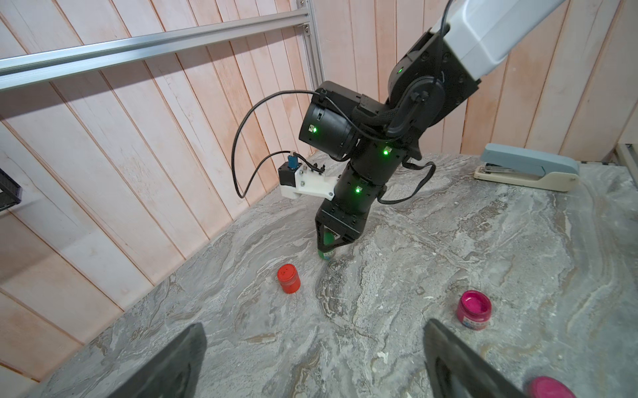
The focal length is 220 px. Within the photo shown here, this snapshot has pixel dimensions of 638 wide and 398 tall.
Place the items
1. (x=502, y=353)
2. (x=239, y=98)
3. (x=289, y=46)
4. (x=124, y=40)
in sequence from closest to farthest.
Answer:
(x=502, y=353) → (x=124, y=40) → (x=239, y=98) → (x=289, y=46)

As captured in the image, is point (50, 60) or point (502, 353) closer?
point (502, 353)

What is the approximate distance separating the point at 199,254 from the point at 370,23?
688 mm

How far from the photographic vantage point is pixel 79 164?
1.215 ft

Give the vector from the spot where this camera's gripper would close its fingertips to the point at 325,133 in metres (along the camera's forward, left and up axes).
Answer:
(0.142, -0.012, 0.120)

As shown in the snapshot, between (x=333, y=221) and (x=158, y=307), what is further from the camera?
(x=158, y=307)

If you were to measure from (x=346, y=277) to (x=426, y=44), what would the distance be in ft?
1.006

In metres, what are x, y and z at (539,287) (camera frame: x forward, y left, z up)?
(0.294, -0.298, -0.103)

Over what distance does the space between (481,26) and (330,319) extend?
341 millimetres

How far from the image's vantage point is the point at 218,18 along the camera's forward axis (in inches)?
19.40

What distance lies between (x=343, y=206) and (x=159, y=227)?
0.409 m

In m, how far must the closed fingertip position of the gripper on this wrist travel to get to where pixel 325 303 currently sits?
0.269

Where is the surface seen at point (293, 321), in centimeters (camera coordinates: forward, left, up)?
(33.7, 3.0, -16.6)

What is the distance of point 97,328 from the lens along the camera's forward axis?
0.419 meters

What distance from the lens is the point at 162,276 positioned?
1.628 ft

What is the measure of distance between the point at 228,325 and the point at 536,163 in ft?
1.951

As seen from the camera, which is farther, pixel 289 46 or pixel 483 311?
pixel 289 46

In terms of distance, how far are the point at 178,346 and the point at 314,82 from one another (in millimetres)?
779

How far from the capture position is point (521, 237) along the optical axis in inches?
13.93

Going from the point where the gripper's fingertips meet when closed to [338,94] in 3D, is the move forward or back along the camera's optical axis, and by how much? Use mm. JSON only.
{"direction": "forward", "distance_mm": 131}

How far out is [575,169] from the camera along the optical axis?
37.3 centimetres

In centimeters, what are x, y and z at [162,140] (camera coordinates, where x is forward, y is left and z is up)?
(45.3, 30.5, 12.1)

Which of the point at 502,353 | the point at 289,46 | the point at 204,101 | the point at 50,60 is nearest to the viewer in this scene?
the point at 502,353

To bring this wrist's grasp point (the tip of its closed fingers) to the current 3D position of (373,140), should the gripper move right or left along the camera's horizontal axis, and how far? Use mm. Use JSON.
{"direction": "right", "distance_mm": 64}

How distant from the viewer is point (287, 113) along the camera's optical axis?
684 millimetres

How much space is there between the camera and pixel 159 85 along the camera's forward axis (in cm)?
43.3

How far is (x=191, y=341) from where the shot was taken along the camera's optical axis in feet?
0.289
